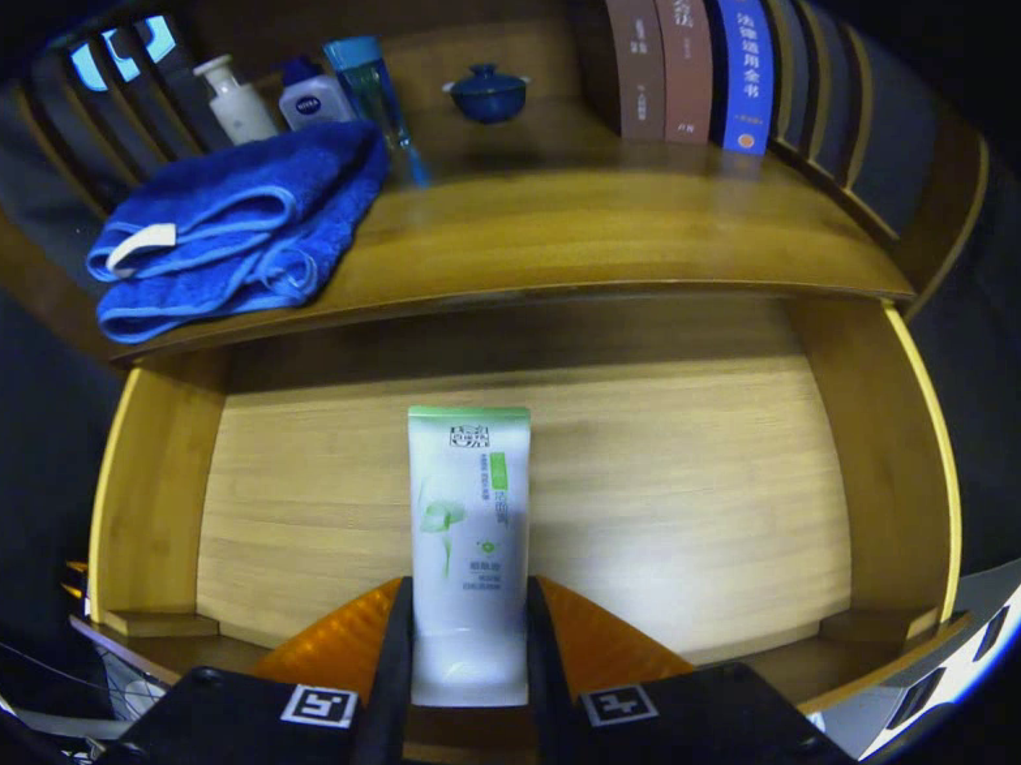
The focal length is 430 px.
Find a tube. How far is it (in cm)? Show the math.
Pixel: (468, 532)
Endpoints: (412, 557), (527, 557)
Apparent size = 527 − 412 = 115 px
Real size ≈ 3.5 cm
Distance from the camera = focal length × real size / apparent size = 430 × 3.5 / 115 = 13.1 cm
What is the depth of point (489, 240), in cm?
19.8
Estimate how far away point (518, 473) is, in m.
0.127
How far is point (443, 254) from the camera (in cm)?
19.9
